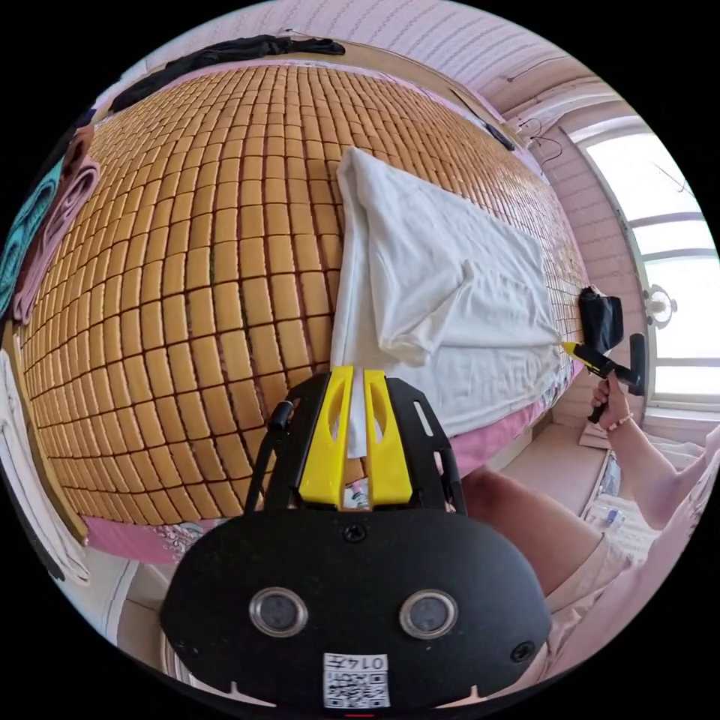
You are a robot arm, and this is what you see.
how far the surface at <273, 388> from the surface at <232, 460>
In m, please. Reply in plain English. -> Around 0.066 m.
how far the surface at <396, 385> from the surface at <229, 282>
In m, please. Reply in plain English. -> Around 0.142 m.
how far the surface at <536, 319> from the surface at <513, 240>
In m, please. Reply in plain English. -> Around 0.151 m.
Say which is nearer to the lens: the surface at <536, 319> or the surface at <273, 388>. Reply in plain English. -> The surface at <273, 388> is in front.
